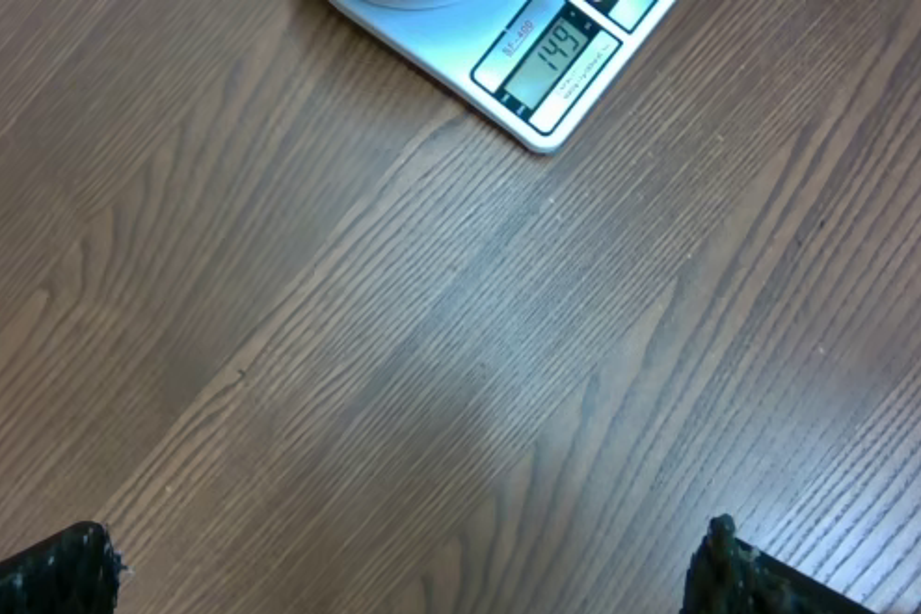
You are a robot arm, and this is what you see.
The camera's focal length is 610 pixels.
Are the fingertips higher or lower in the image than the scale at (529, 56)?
Lower
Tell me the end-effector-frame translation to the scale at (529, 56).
Right 68 mm, up 65 mm and forward 292 mm
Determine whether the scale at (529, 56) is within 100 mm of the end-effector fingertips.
No
